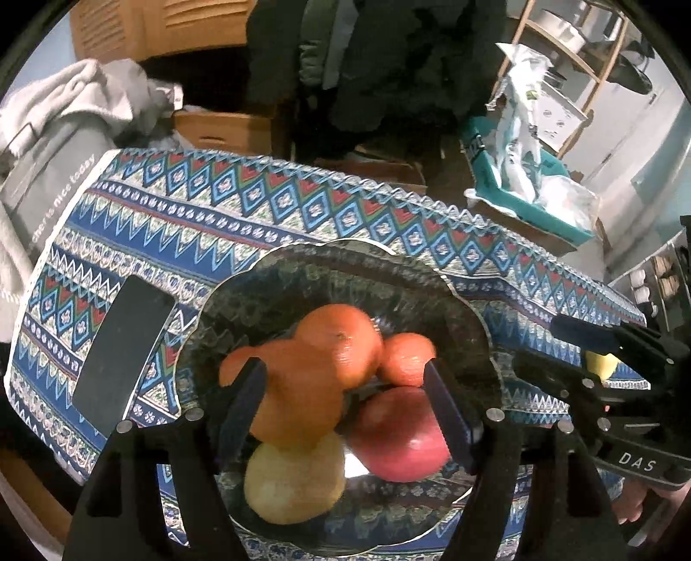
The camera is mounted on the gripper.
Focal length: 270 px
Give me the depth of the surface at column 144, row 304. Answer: 20.3 cm.
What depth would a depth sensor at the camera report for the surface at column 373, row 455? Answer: 14.7 cm.
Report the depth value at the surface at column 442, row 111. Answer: 41.7 cm.
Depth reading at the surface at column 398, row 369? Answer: 19.0 cm.
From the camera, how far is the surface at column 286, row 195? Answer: 26.4 cm.
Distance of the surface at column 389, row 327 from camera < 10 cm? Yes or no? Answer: No.
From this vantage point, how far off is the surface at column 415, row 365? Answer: 18.8 cm.
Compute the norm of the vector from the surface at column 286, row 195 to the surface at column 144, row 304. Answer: 18.4 cm.
